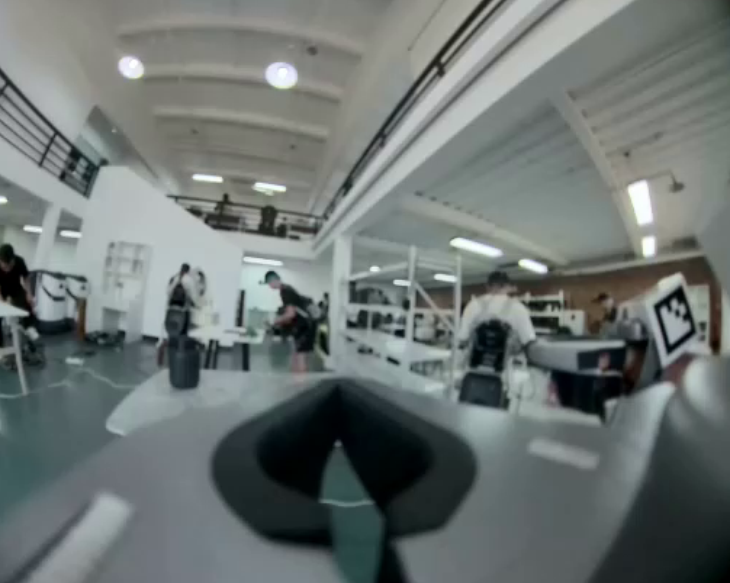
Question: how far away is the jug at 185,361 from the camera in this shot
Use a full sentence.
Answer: In this image, the depth of the jug at 185,361 is roughly 68.4cm.

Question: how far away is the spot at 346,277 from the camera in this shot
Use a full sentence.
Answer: In this image, the depth of the spot at 346,277 is roughly 347.1cm.

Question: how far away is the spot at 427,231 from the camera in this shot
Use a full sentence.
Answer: In this image, the depth of the spot at 427,231 is roughly 408.1cm.

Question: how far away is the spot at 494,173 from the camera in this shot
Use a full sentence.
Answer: In this image, the depth of the spot at 494,173 is roughly 214.8cm.

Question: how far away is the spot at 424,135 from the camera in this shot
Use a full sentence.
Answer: In this image, the depth of the spot at 424,135 is roughly 157.1cm.

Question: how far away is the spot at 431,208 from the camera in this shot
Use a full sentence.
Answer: In this image, the depth of the spot at 431,208 is roughly 272.1cm.

